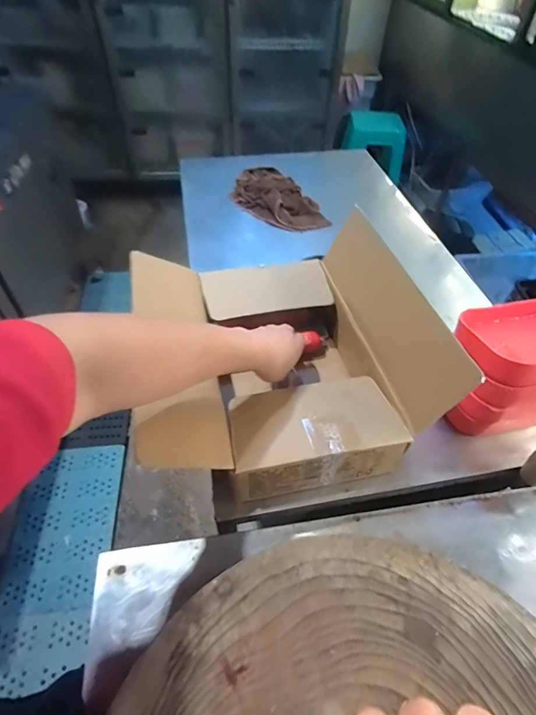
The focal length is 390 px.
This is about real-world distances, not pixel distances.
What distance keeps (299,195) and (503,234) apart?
1.64 meters

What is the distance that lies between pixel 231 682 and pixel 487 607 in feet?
0.72

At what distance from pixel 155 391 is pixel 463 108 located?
2436mm

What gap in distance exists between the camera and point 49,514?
1182mm

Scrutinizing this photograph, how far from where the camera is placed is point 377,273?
0.53 meters

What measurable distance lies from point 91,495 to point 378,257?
3.720 feet

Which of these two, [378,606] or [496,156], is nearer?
[378,606]

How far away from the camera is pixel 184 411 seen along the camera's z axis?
42.6cm

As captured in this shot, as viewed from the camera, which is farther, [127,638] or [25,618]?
[25,618]

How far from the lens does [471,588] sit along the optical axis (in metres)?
0.34

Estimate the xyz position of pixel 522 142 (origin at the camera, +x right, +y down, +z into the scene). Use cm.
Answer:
(116.1, -98.3, 179.3)

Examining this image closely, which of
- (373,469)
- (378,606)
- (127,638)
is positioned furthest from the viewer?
(373,469)

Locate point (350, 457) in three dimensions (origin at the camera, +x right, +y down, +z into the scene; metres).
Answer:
(0.093, 0.113, 0.444)

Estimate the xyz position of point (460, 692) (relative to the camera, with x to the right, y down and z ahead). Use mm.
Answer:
(146, 253, 297)

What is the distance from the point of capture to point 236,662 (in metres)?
0.31

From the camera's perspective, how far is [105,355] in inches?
10.94

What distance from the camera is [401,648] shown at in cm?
31.6

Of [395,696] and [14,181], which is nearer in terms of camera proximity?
[395,696]

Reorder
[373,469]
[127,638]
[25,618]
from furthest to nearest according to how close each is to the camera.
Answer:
[25,618] > [373,469] > [127,638]

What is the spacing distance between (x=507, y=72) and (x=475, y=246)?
30.02 inches

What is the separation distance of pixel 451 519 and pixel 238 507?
26.6cm

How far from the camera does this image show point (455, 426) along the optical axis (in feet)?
1.76

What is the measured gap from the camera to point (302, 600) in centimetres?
33.5
